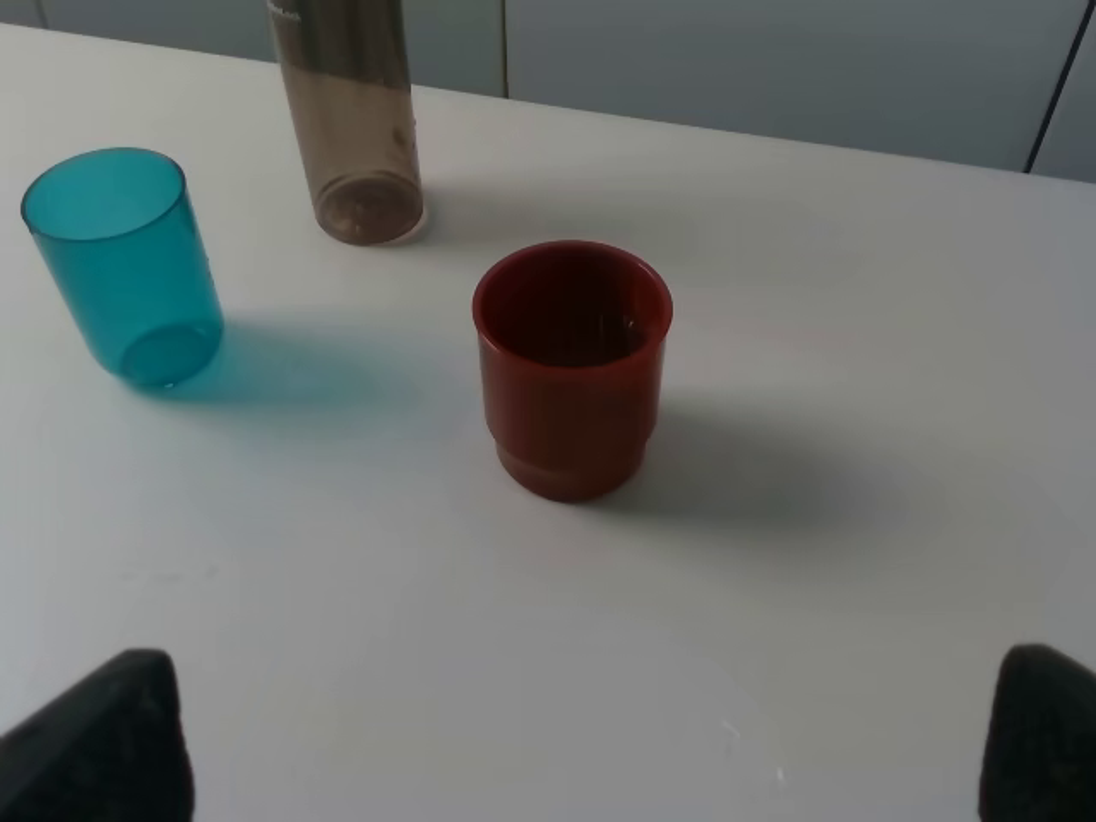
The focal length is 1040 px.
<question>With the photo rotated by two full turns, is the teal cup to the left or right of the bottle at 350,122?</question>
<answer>left</answer>
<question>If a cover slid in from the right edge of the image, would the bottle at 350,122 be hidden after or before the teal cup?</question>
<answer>before</answer>
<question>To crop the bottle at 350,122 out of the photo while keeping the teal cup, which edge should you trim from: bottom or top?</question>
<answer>top</answer>
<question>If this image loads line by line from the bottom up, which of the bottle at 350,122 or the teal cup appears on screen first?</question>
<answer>the teal cup</answer>
